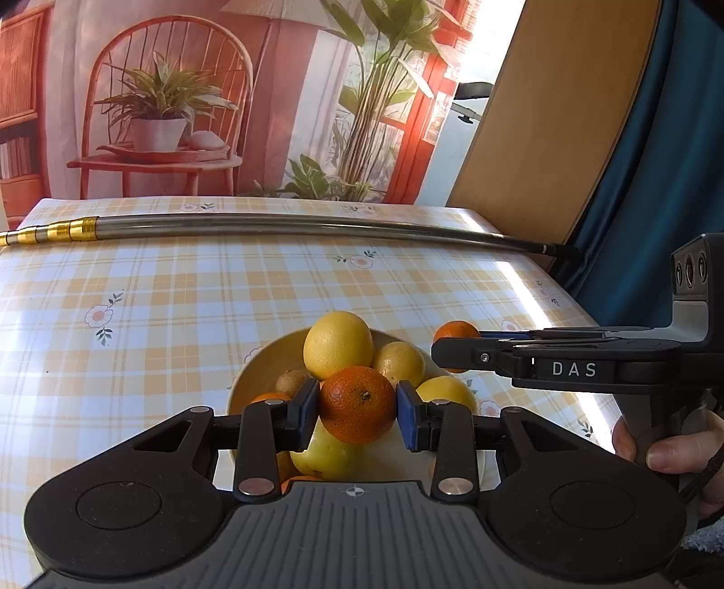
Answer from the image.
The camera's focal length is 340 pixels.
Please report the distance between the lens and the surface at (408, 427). 10.7 cm.
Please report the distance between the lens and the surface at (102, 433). 18.4 cm.
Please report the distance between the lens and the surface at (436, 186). 109.7 cm.
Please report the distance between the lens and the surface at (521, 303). 47.5 cm.
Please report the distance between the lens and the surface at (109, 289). 28.6 cm.
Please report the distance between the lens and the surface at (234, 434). 9.2 cm.
